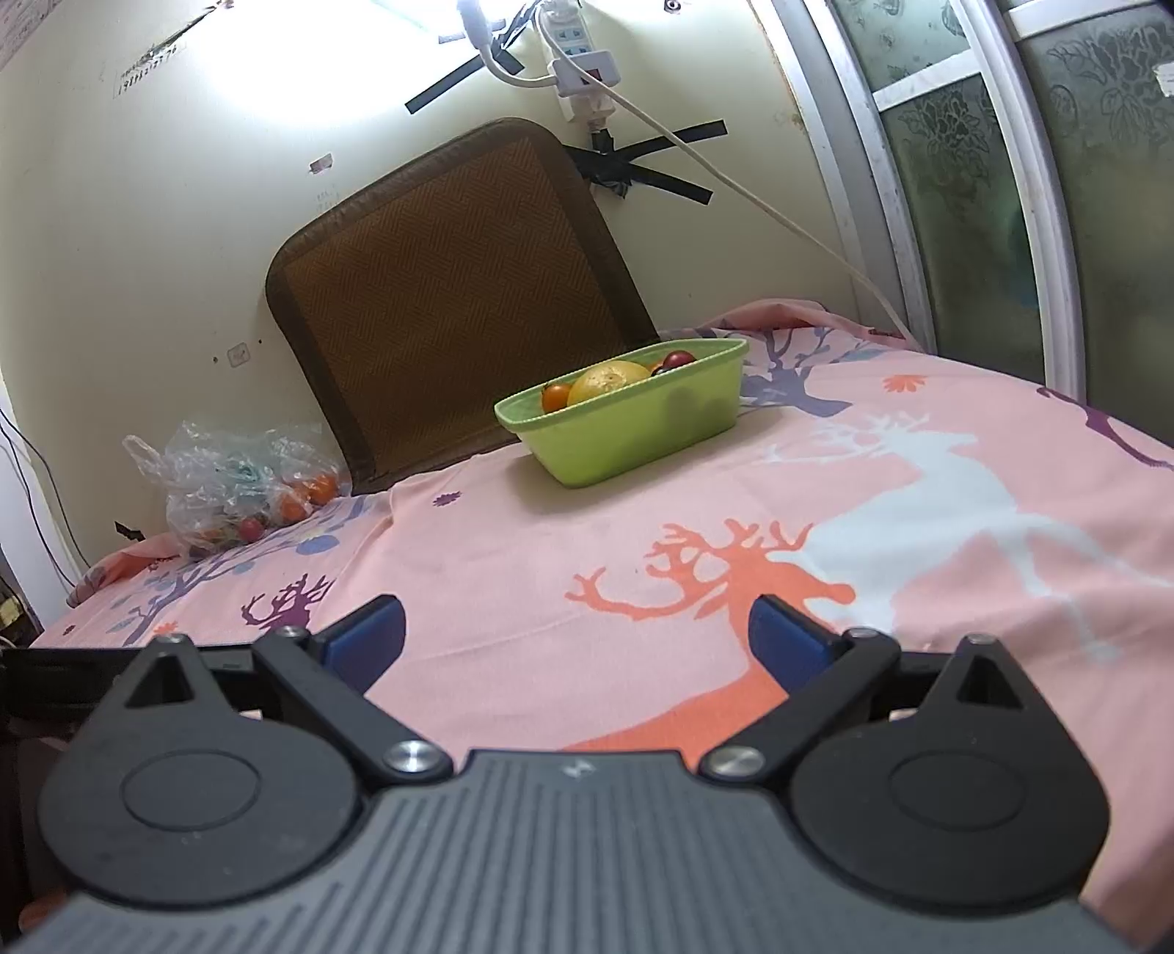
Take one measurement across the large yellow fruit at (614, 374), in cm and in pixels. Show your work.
Physical span: about 5.2 cm
Edges: (570, 390), (640, 365)
Span in pixels = sqrt((640 - 570)^2 + (390 - 365)^2) = 74 px
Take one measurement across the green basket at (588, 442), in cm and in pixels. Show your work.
Physical span: about 15.0 cm
Edges: (528, 447), (741, 370)
Span in pixels = sqrt((741 - 528)^2 + (447 - 370)^2) = 226 px
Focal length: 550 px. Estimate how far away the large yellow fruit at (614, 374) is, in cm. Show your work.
Distance from the camera = focal length * physical span / span in pixels = 550 * 5.2 / 74 = 38.6 cm
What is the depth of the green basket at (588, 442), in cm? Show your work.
Distance from the camera = focal length * physical span / span in pixels = 550 * 15.0 / 226 = 36.5 cm
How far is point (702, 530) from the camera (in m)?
0.247
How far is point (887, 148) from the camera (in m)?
0.454
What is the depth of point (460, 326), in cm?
58.2
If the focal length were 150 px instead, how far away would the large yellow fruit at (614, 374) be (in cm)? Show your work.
Distance from the camera = focal length * physical span / span in pixels = 150 * 5.2 / 74 = 10.5 cm
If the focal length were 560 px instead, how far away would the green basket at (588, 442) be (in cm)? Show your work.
Distance from the camera = focal length * physical span / span in pixels = 560 * 15.0 / 226 = 37.2 cm
